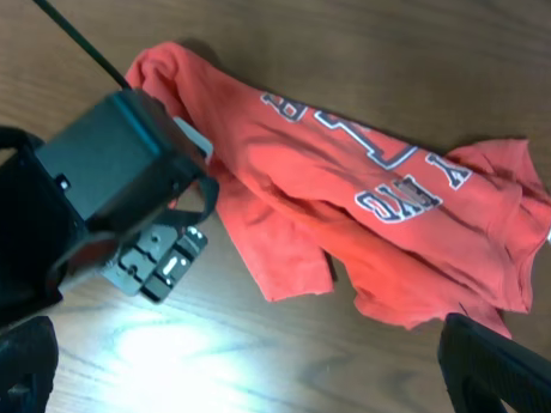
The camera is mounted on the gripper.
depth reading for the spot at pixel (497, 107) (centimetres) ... 46.6
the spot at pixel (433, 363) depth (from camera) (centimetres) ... 44.9
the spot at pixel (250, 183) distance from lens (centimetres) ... 40.8
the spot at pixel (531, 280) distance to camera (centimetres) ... 45.5
